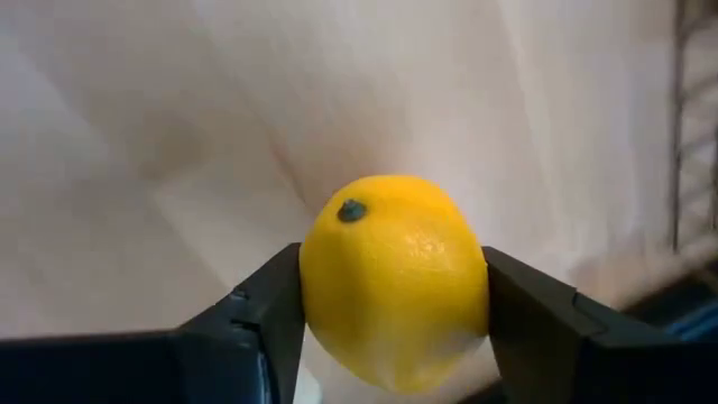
Between the point at 642,229 and the point at 457,348, how far is it (m)? A rough figure will do. Answer in JSON. Answer: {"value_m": 0.15}
What depth would a depth sensor at the camera report for the point at 332,174 (m)? A rough figure will do. Answer in JSON. Answer: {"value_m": 0.13}
the point at 212,229 further from lens than the point at 457,348
Answer in JSON. Answer: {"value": true}
Let me know whether the point at 397,386 is farther from the camera than 0.12 m. Answer in JSON. Answer: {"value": false}
Is it more than 0.04 m from the camera to the point at 542,311? Answer in JSON. Answer: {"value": true}
Less than 0.3 m between the lens and the point at 642,229? Answer in JSON. Answer: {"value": true}
